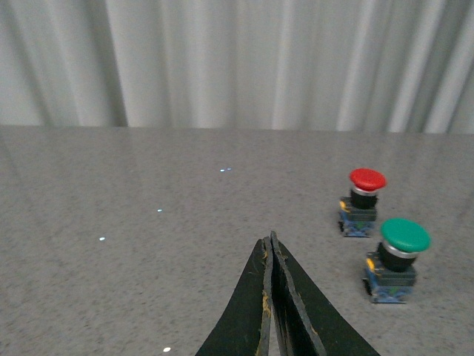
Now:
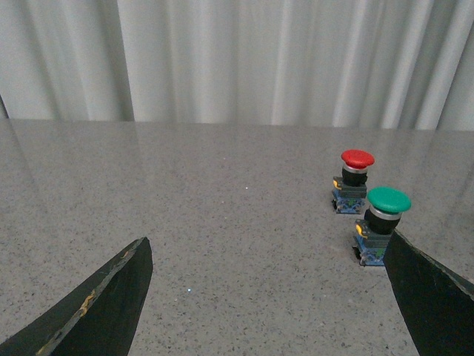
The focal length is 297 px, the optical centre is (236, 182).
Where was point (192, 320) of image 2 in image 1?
out of view
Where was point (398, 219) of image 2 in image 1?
[414, 257]
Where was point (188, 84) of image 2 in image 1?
[183, 87]
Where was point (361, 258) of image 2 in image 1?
[373, 295]
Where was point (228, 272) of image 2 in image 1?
hidden
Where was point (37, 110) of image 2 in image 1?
[25, 115]
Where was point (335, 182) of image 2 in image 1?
[342, 204]
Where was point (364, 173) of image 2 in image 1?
[375, 195]
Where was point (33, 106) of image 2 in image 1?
[21, 111]
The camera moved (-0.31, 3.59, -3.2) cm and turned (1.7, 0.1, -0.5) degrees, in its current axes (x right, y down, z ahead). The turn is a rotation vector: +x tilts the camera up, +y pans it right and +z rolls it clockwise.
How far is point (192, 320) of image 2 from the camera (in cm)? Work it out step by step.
Match in image 1: out of view, so can't triangulate
Estimated depth ≈ 24.2 cm
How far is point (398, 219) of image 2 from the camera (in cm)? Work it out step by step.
Match in image 1: (414, 257)
Lens distortion: small
With the camera's turn undone = (414, 257) rotated by (-1.7, -0.1, 0.5) degrees = (414, 268)
Shift in y = 268 - 219 = 49 px
Pixels from centre = 268 - 182 = 86 px
Depth = (focal length * move down - pixels from centre * move ahead) / shift = (297 * 3.59 - 86 * (-3.2)) / 49 = (1066.23 - (-275.2)) / 49 = 1341.43 / 49 = 27.4 cm
